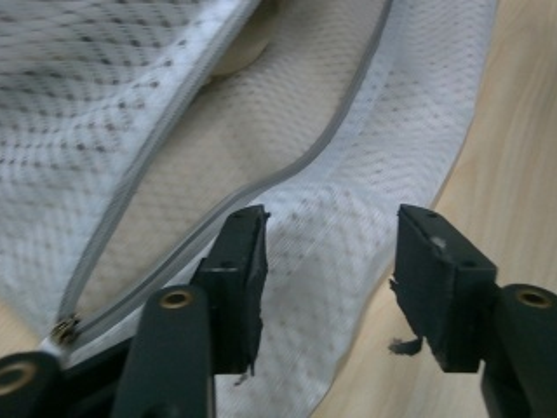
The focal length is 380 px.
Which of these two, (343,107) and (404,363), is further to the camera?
(343,107)

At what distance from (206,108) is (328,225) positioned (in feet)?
0.283

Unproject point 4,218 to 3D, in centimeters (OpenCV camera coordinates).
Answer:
(-10.1, 0.4, 14.5)

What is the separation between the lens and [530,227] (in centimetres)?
16.1

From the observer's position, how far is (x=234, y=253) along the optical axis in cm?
7.7

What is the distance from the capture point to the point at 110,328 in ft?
0.377

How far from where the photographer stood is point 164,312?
2.53 inches

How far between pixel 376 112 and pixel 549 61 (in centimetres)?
12.6

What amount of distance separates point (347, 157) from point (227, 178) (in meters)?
0.055

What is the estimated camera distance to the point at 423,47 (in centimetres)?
21.2

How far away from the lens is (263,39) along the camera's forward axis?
0.669 ft

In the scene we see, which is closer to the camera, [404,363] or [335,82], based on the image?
[404,363]

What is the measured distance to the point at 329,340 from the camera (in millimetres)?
135

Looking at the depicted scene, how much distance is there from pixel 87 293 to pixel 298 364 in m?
0.079

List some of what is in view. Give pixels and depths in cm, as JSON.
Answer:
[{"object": "small brass stop", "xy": [65, 330], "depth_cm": 12.2}]

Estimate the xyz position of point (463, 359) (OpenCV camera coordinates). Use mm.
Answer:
(36, 29, 71)

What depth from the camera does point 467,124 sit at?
18.9cm
